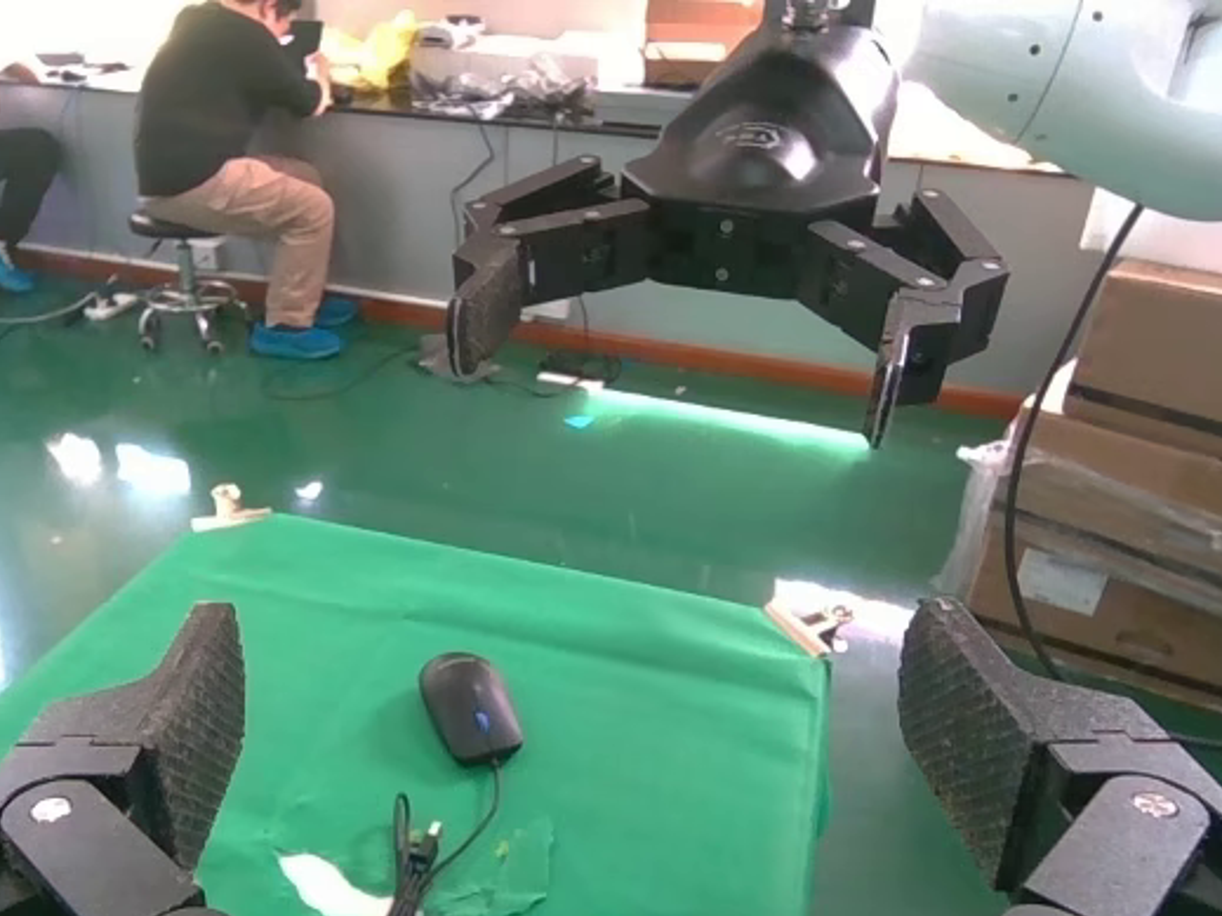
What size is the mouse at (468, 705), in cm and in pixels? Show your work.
Real size ~ 8.9 cm
Endpoints: (450, 653), (490, 764)
Apparent size = sqrt((490 - 450)**2 + (764 - 653)**2) = 118 px
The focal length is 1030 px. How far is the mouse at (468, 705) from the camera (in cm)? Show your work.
Depth = focal length * real size / apparent size = 1030 * 8.9 / 118 = 77.7 cm
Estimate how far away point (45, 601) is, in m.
2.259
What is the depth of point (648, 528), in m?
2.513
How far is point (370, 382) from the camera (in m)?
3.236
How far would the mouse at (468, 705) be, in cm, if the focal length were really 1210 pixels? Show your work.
Depth = focal length * real size / apparent size = 1210 * 8.9 / 118 = 91.3 cm
